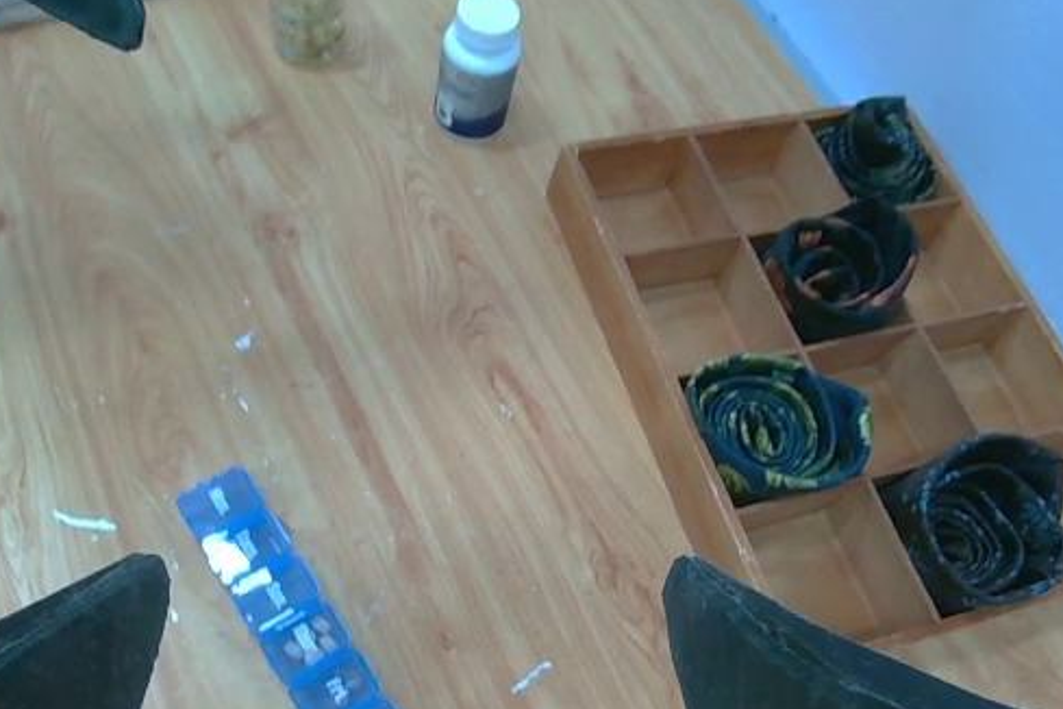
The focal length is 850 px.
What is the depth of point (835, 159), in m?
0.567
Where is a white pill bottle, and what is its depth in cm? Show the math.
Position in the image: (483, 48)
Opposite edges: (442, 58), (515, 68)
Size in the image = √((515 − 442)² + (68 − 58)²) = 74 px
Physical size ≈ 4.7 cm
Distance = focal length × physical size ÷ size in the image = 850 × 4.7 ÷ 74 = 54.0 cm
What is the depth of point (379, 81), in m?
0.595
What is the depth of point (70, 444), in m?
0.459
